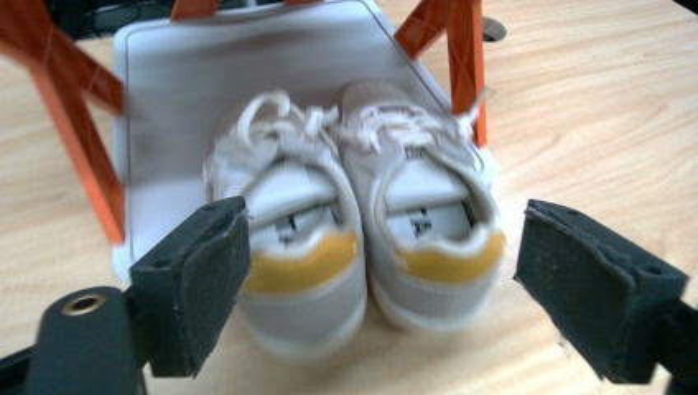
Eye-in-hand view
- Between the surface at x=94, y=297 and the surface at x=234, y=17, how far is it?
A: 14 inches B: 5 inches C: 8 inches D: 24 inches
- A
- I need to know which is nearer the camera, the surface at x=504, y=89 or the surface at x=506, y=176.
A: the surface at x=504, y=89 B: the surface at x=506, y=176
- B
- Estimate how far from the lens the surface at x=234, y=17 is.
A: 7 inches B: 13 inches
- B
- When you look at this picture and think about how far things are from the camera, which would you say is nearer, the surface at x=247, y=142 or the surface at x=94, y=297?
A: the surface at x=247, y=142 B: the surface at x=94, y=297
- B
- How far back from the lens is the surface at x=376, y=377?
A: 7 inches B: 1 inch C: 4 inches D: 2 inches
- A
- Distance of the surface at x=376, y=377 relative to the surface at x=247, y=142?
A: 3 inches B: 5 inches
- B
